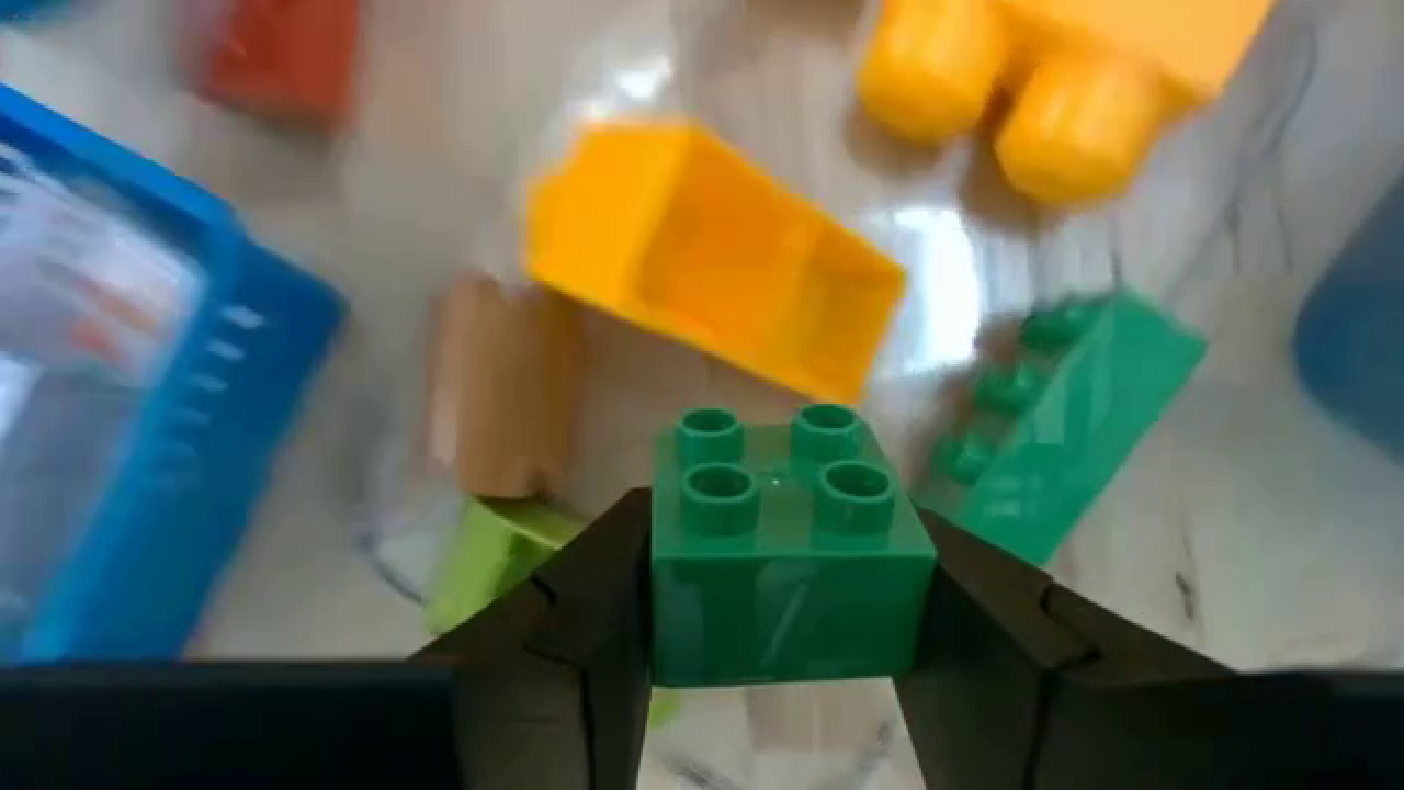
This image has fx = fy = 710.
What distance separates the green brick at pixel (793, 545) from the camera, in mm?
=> 79mm
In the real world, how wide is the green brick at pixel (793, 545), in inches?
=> 1.3in
